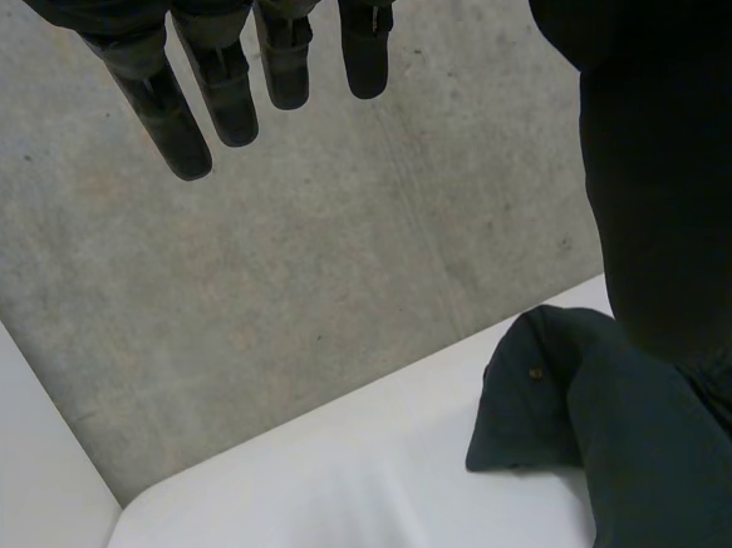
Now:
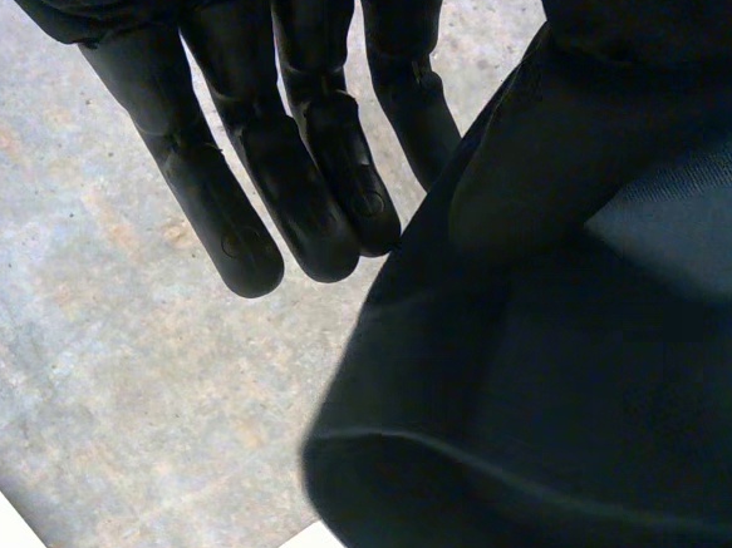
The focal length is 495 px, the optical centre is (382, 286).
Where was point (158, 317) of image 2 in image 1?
[175, 221]
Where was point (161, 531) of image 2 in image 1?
[153, 408]
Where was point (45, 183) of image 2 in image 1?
[87, 82]
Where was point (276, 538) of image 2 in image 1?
[251, 430]
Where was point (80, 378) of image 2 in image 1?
[99, 264]
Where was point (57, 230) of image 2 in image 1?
[93, 127]
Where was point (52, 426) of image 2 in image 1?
[68, 303]
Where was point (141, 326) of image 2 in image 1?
[158, 227]
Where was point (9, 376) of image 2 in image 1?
[36, 252]
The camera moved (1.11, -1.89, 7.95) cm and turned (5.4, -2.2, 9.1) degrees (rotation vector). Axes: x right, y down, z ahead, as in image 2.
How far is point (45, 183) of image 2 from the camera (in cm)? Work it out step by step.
Same point in image 1: (87, 82)
Lens distortion: small
Without the rotation = (87, 82) rotated by (-5.4, 2.2, -9.1) degrees = (97, 183)
Disparity in x = 97 - 45 = 52 px
Pixels from centre = 97 - 382 = -285 px
Depth = (focal length × move right - pixels from centre × move ahead) / disparity = (495 × 1.11 - (-285) × 7.95) / 52 = (549.45 - (-2265.75)) / 52 = 2815.2 / 52 = 54.1 cm
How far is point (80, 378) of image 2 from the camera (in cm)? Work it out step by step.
Same point in image 1: (99, 264)
Lens distortion: small
Without the rotation = (99, 264) rotated by (-5.4, 2.2, -9.1) degrees = (126, 353)
Disparity in x = 126 - 80 = 46 px
Pixels from centre = 126 - 382 = -256 px
Depth = (focal length × move right - pixels from centre × move ahead) / disparity = (495 × 1.11 - (-256) × 7.95) / 46 = (549.45 - (-2035.2)) / 46 = 2584.65 / 46 = 56.2 cm
